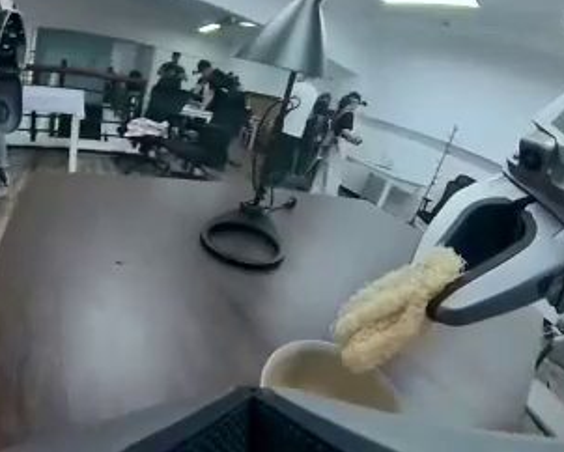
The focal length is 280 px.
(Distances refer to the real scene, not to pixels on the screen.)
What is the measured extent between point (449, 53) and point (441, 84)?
498mm

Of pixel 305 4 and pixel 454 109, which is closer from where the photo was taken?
pixel 305 4

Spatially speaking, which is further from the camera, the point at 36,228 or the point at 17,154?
the point at 17,154

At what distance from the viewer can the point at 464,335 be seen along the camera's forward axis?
0.444 metres

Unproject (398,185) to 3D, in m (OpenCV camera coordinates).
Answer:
(1.696, -0.592, 4.002)

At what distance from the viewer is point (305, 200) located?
2.819 feet

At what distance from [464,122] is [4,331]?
15.164 feet

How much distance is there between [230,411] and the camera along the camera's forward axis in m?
0.087

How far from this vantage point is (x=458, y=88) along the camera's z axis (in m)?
3.533

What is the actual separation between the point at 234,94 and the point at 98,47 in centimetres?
242.9

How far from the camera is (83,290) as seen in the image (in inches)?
9.67

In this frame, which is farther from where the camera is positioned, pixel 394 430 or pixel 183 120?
pixel 183 120

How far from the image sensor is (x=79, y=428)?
0.131m

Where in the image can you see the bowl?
(301, 372)

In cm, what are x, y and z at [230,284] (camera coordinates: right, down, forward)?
(-6.5, 7.6, 35.1)

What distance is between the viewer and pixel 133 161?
9.695ft

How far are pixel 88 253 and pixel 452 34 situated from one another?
16.645ft

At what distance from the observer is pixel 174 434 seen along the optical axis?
0.063 metres
